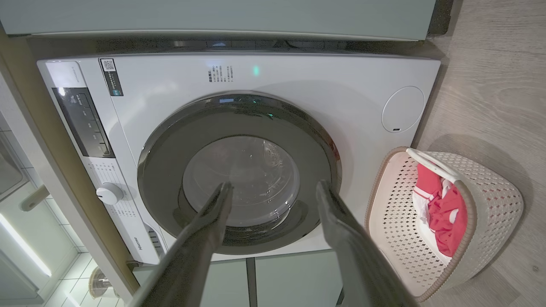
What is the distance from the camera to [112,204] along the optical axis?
1.647 ft

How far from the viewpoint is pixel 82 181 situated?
488 millimetres

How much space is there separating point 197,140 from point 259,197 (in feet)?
0.828

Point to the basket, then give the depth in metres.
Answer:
(490,192), 0.303 metres

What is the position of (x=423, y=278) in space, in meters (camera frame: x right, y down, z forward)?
(0.337, 0.272, 0.449)

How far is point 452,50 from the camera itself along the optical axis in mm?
457

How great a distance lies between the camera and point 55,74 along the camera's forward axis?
368mm

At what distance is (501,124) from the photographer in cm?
37.0

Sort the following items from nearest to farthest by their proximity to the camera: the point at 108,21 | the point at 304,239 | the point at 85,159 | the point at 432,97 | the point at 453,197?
the point at 108,21, the point at 453,197, the point at 85,159, the point at 432,97, the point at 304,239

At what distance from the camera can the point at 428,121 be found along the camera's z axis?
1.760ft

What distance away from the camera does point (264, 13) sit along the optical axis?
0.365 m

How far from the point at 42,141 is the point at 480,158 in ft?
2.963

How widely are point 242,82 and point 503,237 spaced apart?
0.522 meters

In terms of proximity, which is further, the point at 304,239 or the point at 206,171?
the point at 304,239

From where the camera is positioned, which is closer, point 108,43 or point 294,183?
point 108,43

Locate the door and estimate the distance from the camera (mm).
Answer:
(239,170), 542 mm

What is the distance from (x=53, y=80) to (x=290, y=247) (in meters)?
0.724

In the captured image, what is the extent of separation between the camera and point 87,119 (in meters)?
0.411

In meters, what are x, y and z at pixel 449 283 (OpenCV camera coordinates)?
(0.302, 0.218, 0.340)
